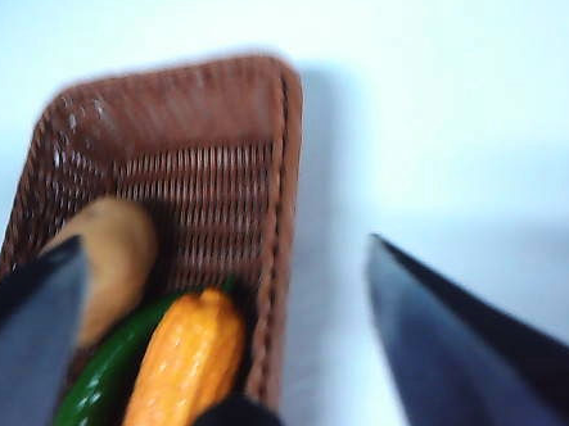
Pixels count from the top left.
> Exercise: find the lateral displacement from the fingertips to the tan potato. Tell me briefly.
6.4 centimeters left, roughly.
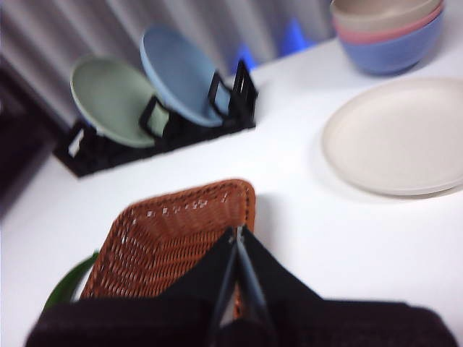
> Exercise: find the lateral displacement from the fingertips to the white plate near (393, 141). Tell me briefly.
19.3 centimeters right, roughly.
